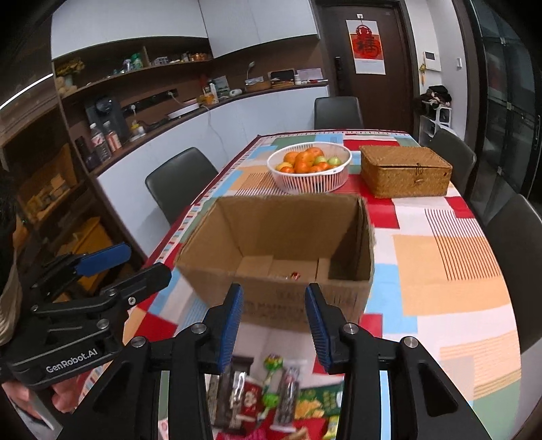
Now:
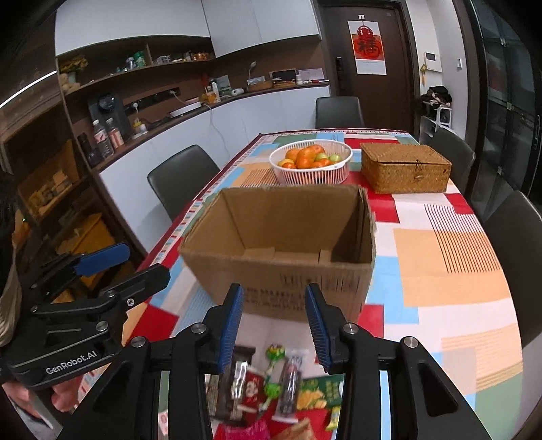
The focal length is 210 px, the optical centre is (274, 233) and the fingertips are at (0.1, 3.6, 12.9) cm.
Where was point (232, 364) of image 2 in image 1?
[230, 373]
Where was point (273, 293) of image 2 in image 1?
[270, 306]
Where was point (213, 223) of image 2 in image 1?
[209, 232]
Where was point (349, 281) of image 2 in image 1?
[346, 298]
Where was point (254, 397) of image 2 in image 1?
[253, 407]
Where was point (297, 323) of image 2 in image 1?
[295, 334]
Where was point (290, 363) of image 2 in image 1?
[288, 374]
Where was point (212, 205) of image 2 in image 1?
[208, 215]
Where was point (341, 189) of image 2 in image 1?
[340, 198]
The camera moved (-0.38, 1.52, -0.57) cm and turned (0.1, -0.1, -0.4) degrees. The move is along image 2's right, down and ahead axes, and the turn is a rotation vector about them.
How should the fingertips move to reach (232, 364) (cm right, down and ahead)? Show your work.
In image 1: (230, 373)
Lens distortion: too large to triangulate
Estimated depth: about 24.1 cm
Right of the camera: about -5.7 cm
Down from the camera: about 17.8 cm
Offset = (right, down, depth) - fingertips = (-5.7, 17.8, 24.1) - (0.1, 3.6, 12.9) = (-5.8, 14.2, 11.2) cm
If I closed now, would that point be between the fingertips? no
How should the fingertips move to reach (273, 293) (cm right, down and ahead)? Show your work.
In image 1: (270, 306)
Lens distortion: too large to triangulate
Estimated depth: about 24.5 cm
Right of the camera: about -0.1 cm
Down from the camera: about 7.3 cm
Offset = (right, down, depth) - fingertips = (-0.1, 7.3, 24.5) - (0.1, 3.6, 12.9) = (-0.2, 3.7, 11.6) cm
If I closed now, would that point be between the fingertips? no
